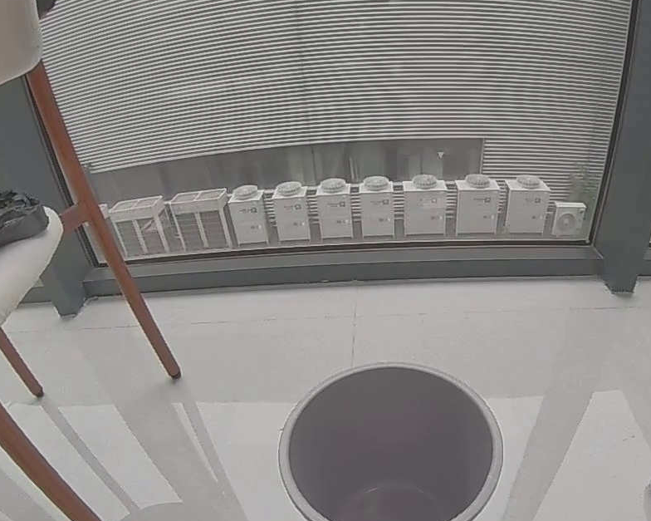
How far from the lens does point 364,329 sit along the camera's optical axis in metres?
0.866

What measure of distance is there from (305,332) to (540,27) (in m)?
0.784

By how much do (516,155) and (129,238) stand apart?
954 mm

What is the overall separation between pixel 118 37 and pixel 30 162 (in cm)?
34.1

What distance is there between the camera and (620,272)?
837 mm

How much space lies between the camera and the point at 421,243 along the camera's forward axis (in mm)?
1013

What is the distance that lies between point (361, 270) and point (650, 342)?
2.154ft

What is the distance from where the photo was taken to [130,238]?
1085mm

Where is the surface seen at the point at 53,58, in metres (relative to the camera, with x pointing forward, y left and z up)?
(0.887, 0.626, 0.474)

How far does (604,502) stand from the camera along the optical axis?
0.472 m

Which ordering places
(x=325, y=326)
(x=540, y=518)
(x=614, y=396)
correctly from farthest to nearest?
(x=325, y=326)
(x=614, y=396)
(x=540, y=518)

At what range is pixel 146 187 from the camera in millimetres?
1017

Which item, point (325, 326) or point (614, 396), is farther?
point (325, 326)

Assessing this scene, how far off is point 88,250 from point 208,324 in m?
0.440

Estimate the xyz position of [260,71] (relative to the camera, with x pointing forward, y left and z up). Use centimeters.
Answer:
(86.8, 13.8, 38.6)

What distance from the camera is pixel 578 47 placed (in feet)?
2.489

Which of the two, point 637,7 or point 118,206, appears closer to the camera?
point 637,7

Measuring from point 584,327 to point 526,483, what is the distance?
408 mm

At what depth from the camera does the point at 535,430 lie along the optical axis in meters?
0.602

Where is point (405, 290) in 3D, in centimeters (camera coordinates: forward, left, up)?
(96.5, -18.1, -6.6)

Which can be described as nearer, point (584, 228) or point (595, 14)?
point (595, 14)

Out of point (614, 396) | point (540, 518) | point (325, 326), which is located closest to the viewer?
point (540, 518)

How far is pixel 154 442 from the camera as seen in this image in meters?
0.692
